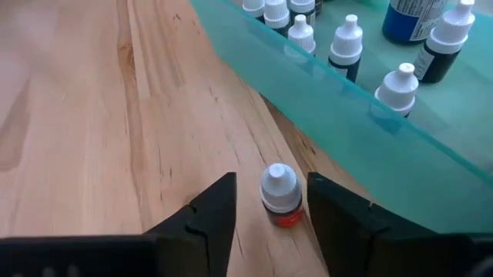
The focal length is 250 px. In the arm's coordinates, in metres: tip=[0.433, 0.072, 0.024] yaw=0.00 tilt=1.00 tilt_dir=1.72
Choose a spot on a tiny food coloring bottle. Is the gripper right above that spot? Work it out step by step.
Tiny food coloring bottle: at (279, 195)
Going straight down, the gripper lands at: (275, 182)
Offset right in the picture ≈ 0.002 m
Offset up in the picture ≈ -0.009 m
Picture right, in the arm's axes = (cos(yaw), sin(yaw)) = (cos(0.00), sin(0.00)) = (1.000, 0.000)
Picture up, in the arm's axes = (-sin(yaw), cos(yaw)) = (0.000, 1.000)
Move = offset right * picture right + offset up * picture up = 0.002 * (1.000, 0.000) + (-0.009) * (0.000, 1.000) = (0.002, -0.009) m
Target = tip + move = (0.433, 0.072) + (0.002, -0.009) = (0.435, 0.063) m
Distance to move = sqrt(0.002^2 + (-0.009)^2) = 0.009 m
Lined up (within 0.02 m)? 0.009 < 0.02, so yes
